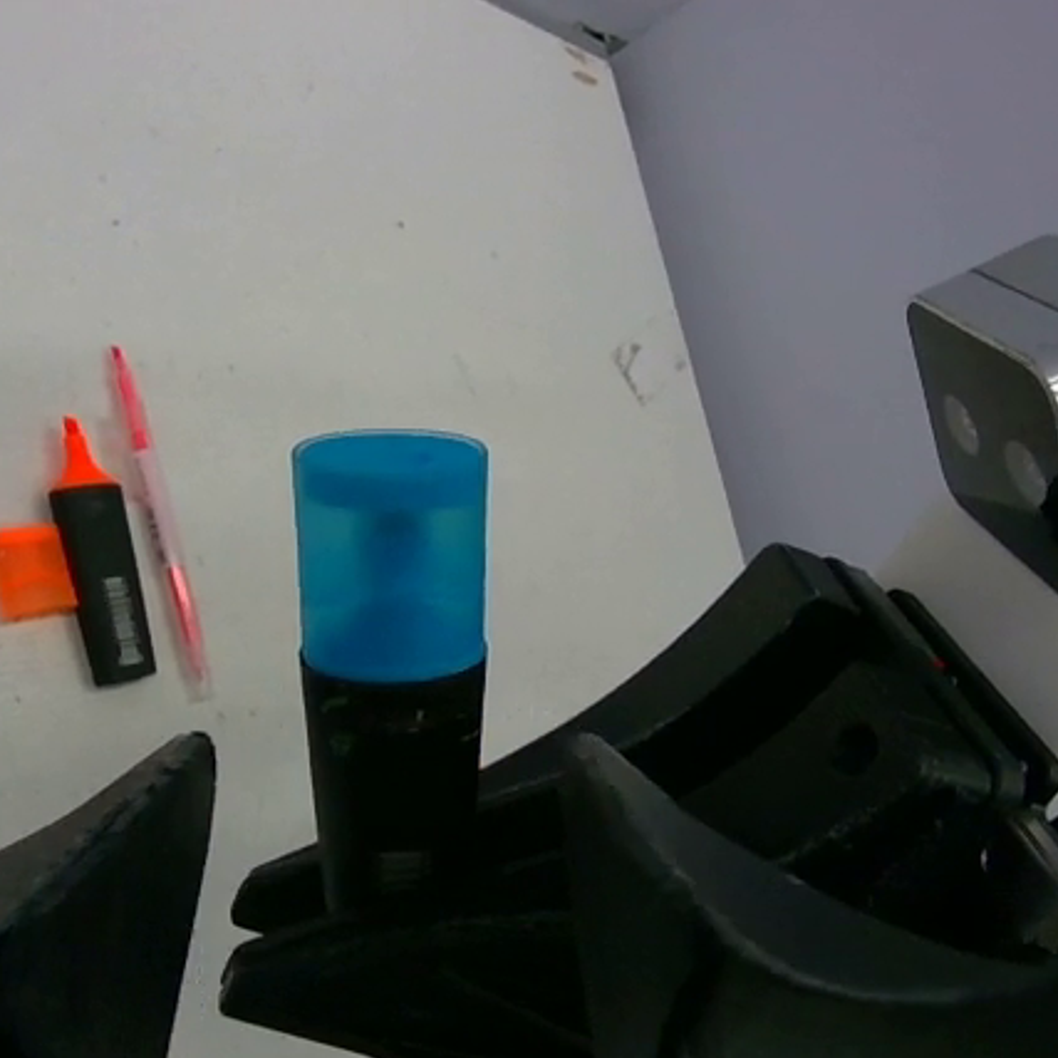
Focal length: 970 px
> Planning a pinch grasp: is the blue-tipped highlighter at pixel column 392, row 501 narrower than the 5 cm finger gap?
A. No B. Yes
B.
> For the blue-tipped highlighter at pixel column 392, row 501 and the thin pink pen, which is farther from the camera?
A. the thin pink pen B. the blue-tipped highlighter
A.
